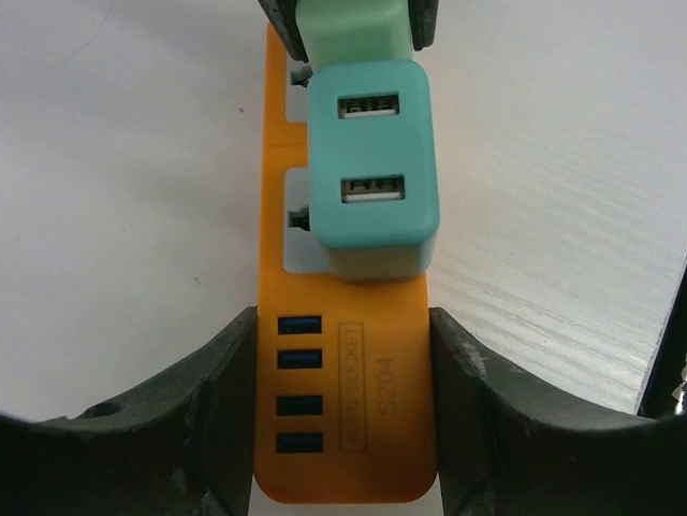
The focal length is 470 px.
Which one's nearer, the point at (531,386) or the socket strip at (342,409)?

the point at (531,386)

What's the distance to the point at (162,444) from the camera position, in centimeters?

6.5 cm

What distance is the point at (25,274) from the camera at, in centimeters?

17.8 cm

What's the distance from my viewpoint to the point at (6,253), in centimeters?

18.1 cm

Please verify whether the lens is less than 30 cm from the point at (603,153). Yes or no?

yes

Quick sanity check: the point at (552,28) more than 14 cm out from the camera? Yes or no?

yes

